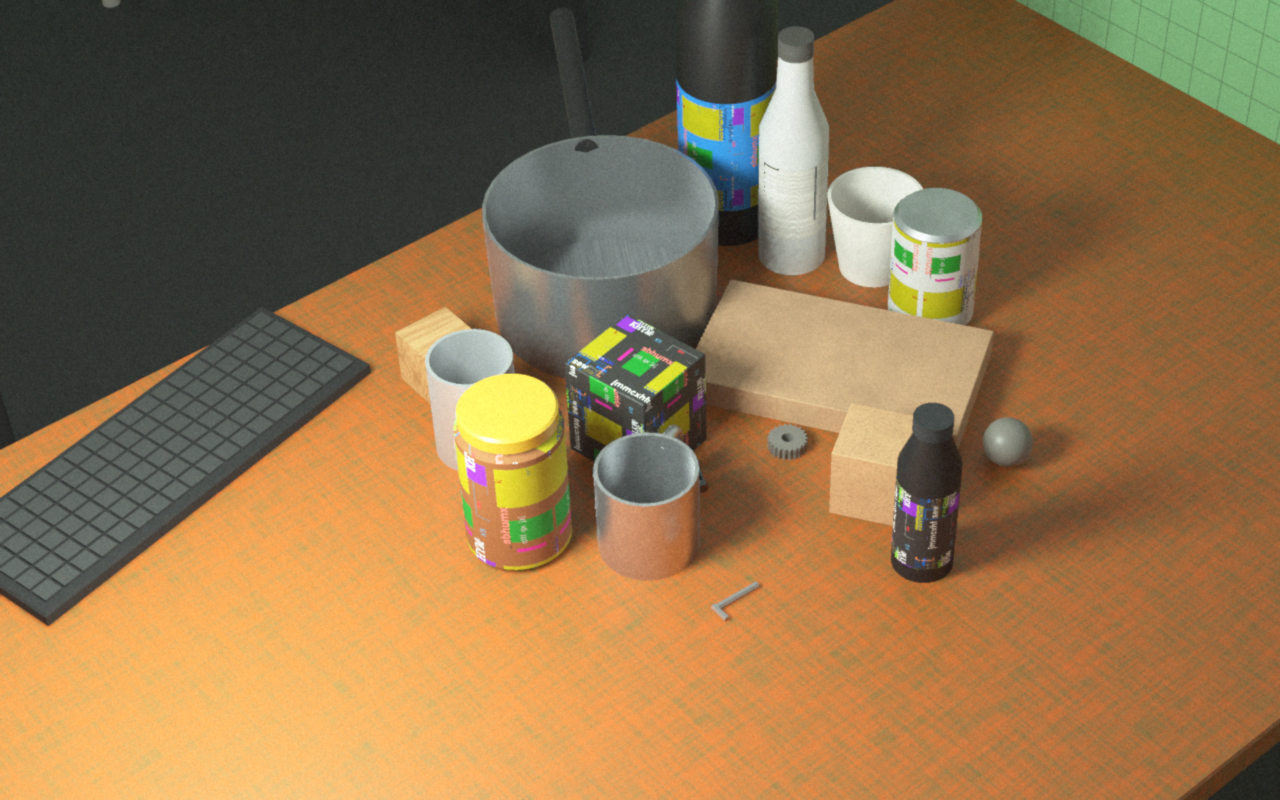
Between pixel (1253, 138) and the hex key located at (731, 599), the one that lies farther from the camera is pixel (1253, 138).
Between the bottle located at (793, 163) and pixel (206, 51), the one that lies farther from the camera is pixel (206, 51).
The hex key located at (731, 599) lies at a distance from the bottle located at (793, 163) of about 0.41 m.
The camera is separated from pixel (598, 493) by 1.64 m.
